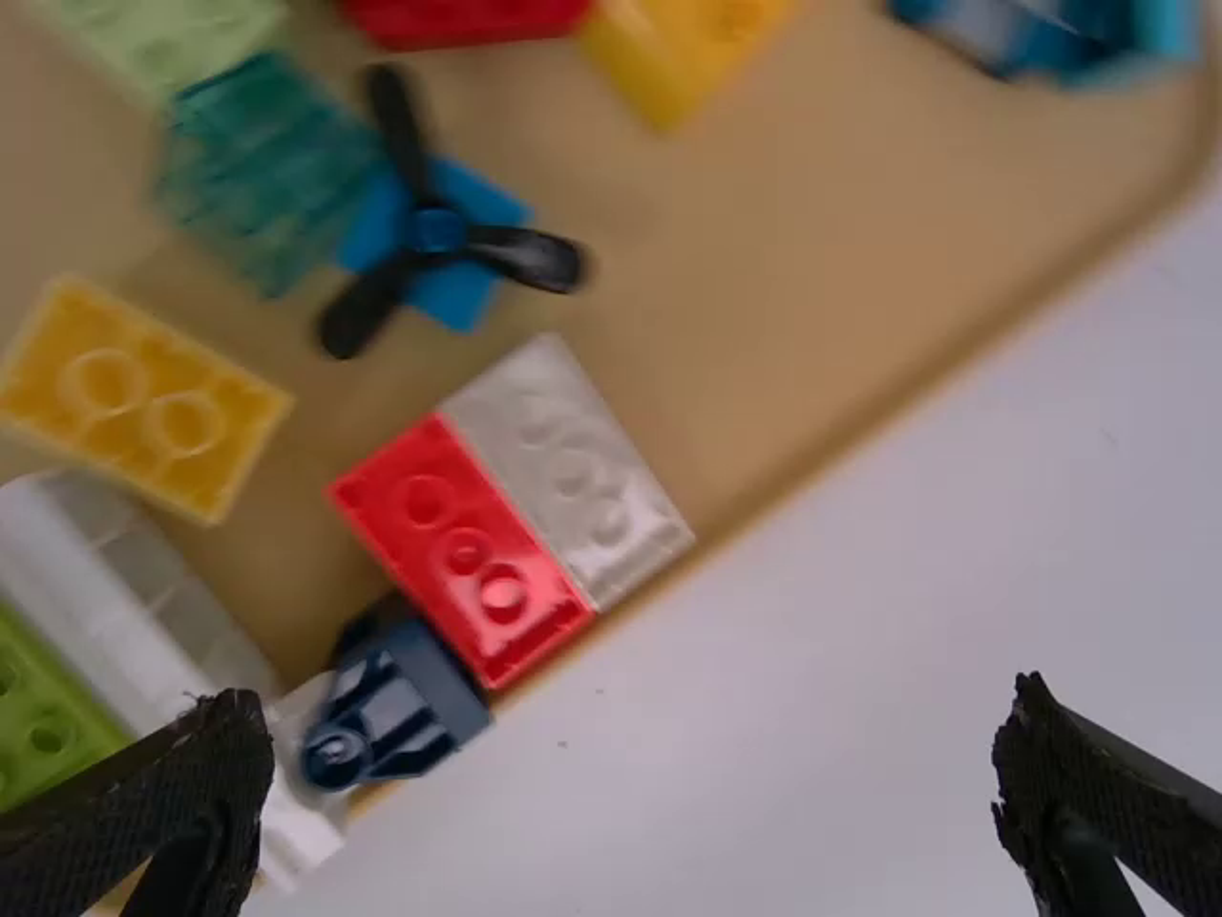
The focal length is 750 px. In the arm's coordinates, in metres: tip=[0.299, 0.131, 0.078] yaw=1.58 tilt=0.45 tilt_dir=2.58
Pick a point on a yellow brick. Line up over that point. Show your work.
Yellow brick: at (144, 400)
Going straight down, the gripper lands at: (533, 575)
Offset right in the picture ≈ -0.082 m
Offset up in the picture ≈ 0.044 m
Picture right, in the arm's axes = (cos(yaw), sin(yaw)) = (cos(1.58), sin(1.58)) = (-0.009, 1.000)
Picture up, in the arm's axes = (-sin(yaw), cos(yaw)) = (-1.000, -0.009)
Move = offset right * picture right + offset up * picture up = -0.082 * (-0.009, 1.000) + 0.044 * (-1.000, -0.009) = (-0.043, -0.082) m
Goal = tip + move = (0.299, 0.131) + (-0.043, -0.082) = (0.256, 0.049) m
Distance to move = sqrt((-0.043)^2 + (-0.082)^2) = 0.093 m
Lined up already (within 0.02 m)? 0.093 >= 0.02, so no
